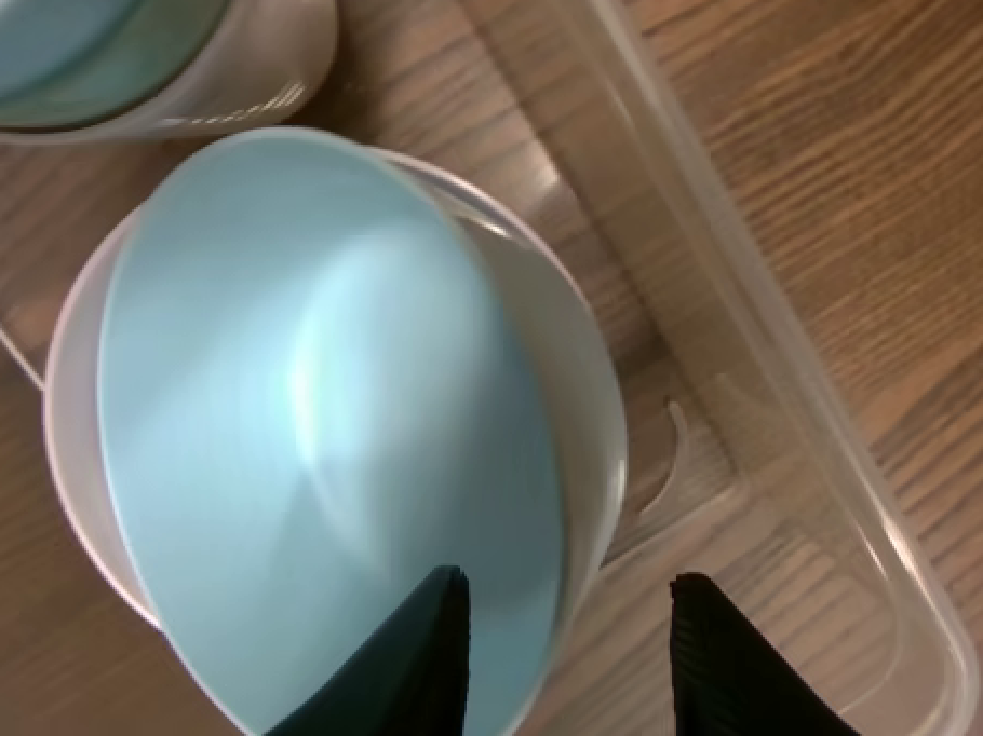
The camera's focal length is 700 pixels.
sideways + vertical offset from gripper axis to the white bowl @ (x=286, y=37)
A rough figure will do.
It's 0.06 m to the left and 0.07 m up.
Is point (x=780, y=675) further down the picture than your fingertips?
Yes.
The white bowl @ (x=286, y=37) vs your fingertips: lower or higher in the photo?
The white bowl @ (x=286, y=37) is higher in the photo.
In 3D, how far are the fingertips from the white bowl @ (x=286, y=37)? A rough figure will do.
About 0.13 m straight-line.
